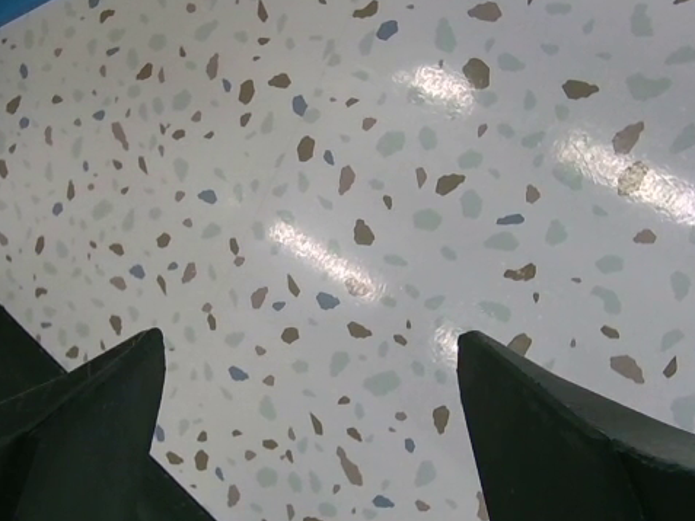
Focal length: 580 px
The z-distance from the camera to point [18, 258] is 0.573 m.
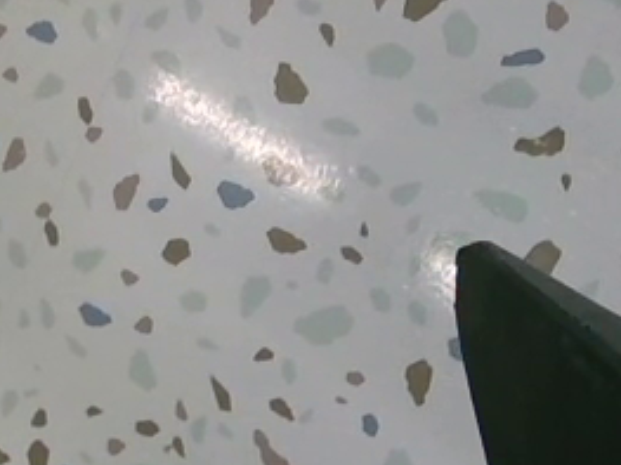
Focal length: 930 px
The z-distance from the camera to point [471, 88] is 0.377 m.
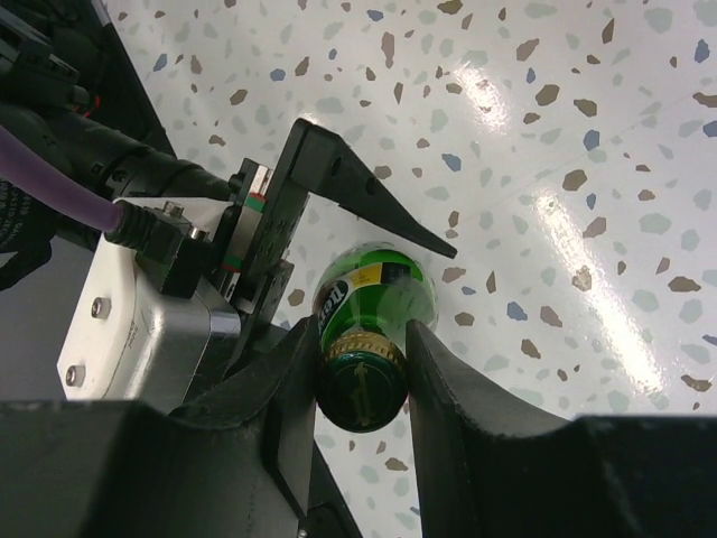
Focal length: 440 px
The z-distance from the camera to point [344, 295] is 0.180 m.
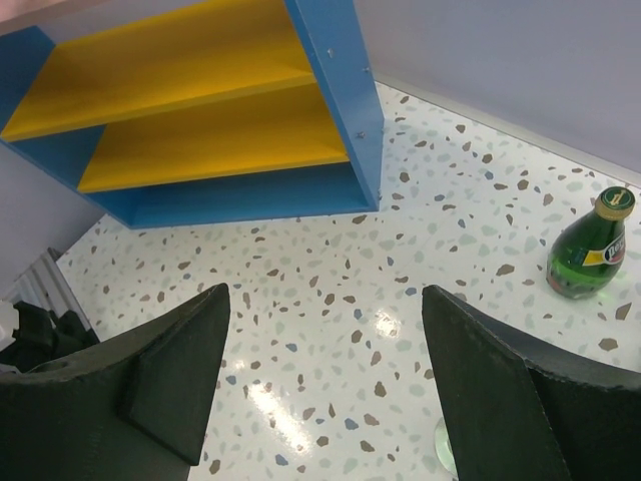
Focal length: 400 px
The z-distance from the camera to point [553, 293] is 0.495 m.
